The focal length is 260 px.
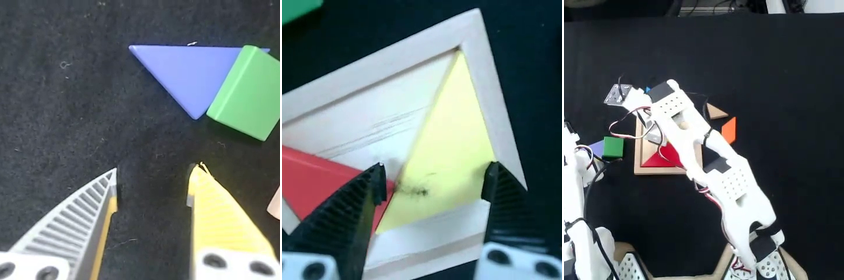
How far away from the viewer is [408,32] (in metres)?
0.11

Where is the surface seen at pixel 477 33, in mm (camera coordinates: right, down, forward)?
(22, -42, 107)

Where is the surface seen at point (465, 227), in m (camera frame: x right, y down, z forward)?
(0.025, 0.051, 0.157)

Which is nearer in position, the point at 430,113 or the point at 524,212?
the point at 524,212

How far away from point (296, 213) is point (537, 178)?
0.13m

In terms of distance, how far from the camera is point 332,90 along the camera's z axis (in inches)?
4.31

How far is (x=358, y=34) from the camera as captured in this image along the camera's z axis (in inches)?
4.15

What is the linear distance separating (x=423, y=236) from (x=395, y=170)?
49mm

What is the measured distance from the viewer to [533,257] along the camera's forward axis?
0.259ft

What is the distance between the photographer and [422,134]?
0.13 metres

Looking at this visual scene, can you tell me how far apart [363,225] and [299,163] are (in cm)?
4.8

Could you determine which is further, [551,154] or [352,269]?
[551,154]

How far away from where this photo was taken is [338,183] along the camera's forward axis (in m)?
0.13

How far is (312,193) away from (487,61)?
0.340 ft

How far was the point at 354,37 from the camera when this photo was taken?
4.16 inches

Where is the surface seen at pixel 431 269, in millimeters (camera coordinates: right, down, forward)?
(6, 80, 166)

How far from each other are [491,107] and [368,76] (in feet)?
0.19

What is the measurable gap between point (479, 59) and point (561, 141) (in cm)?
5.9

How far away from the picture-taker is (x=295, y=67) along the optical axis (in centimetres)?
10.9

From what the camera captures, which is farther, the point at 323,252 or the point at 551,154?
the point at 551,154

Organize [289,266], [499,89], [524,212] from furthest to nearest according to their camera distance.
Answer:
[499,89]
[524,212]
[289,266]

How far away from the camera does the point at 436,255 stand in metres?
0.16

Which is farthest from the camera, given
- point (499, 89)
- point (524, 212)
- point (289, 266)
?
point (499, 89)
